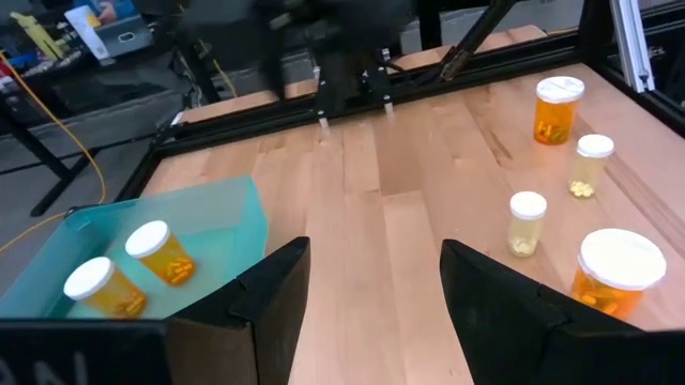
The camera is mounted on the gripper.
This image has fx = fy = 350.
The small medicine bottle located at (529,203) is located 8.7 inches from the end effector's fingertips.
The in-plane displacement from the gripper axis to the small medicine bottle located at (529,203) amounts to 5.5 inches right and 1.8 inches down.
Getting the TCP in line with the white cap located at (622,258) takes 6.7 inches right and 2.4 inches down.
